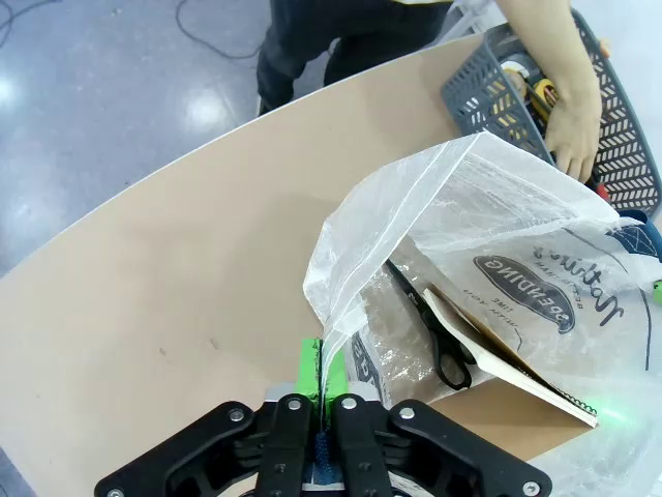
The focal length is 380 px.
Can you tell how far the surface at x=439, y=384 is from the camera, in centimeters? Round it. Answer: 41 centimeters
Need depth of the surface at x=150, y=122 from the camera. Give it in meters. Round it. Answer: 1.25 meters
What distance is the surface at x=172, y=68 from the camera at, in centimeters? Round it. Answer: 126 centimeters
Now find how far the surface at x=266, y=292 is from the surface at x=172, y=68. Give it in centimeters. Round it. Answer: 129 centimeters
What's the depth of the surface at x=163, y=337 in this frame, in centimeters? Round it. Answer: 37 centimeters
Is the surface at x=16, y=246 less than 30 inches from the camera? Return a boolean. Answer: False
